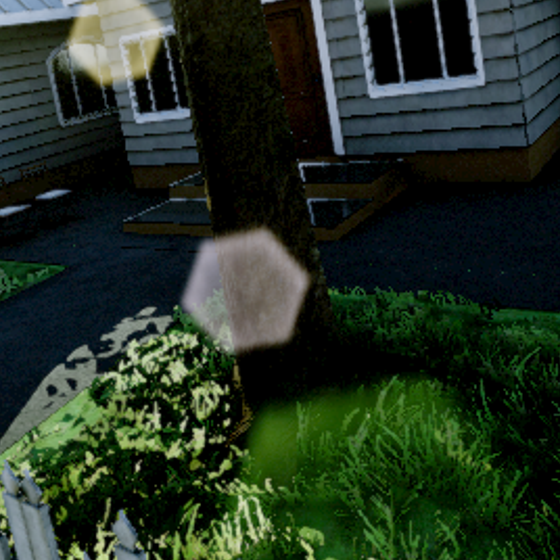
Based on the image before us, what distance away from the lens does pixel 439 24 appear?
7.53 meters

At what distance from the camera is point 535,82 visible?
7.93 metres

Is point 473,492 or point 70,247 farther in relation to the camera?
point 70,247

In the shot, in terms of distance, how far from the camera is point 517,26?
7235mm

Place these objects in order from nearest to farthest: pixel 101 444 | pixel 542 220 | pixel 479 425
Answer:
pixel 479 425 → pixel 101 444 → pixel 542 220

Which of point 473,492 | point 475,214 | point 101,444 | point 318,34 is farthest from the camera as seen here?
point 318,34

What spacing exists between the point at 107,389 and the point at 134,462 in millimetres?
1017

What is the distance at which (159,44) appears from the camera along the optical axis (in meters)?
9.56

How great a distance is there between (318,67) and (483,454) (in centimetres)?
601

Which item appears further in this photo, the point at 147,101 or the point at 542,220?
the point at 147,101

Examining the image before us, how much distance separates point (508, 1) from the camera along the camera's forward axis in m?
7.07

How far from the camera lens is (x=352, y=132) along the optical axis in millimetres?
8552

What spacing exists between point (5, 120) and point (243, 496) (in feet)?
31.2

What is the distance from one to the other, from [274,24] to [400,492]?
6.64 metres

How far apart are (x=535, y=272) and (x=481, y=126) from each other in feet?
9.04

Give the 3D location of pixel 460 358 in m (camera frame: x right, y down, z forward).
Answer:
(0.99, 0.40, 4.21)

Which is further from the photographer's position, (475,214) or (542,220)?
(475,214)

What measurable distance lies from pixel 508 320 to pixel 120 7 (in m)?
7.53

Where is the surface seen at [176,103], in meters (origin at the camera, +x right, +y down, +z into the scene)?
(-1.58, -2.71, 9.83)

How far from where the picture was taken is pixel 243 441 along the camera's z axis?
12.6ft

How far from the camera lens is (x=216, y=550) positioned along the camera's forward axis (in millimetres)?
3367

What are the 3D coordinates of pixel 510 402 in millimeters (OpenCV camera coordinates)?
(1178, 591, 3987)

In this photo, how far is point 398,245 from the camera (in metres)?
6.61
